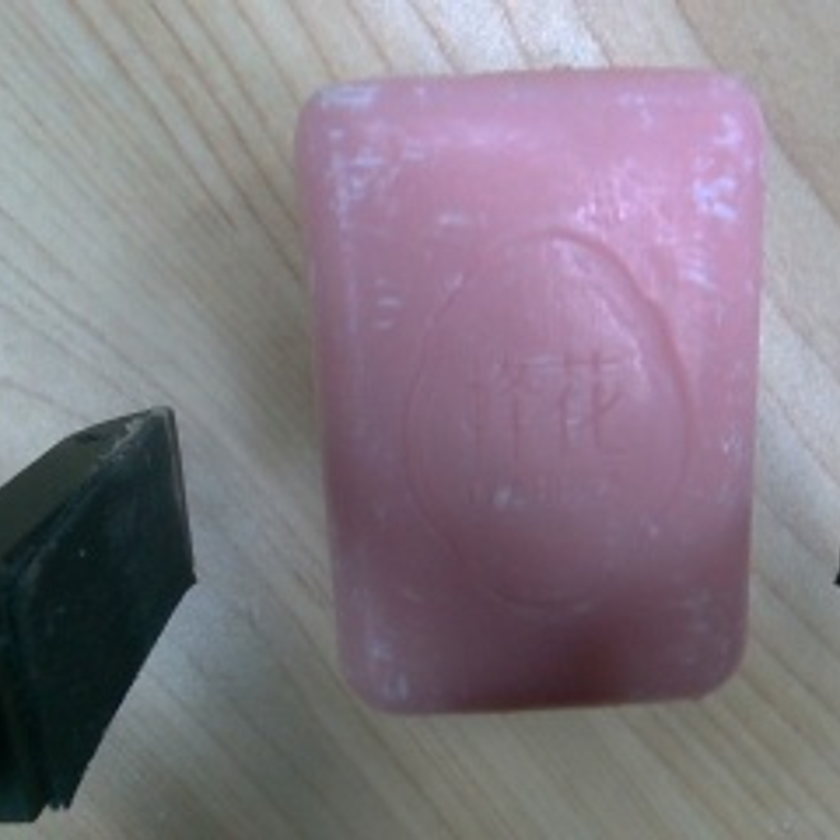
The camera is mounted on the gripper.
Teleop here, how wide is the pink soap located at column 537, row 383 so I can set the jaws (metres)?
About 0.048 metres
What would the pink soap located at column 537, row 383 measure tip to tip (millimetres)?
About 70 millimetres
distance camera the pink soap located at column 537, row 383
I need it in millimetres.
About 81 millimetres
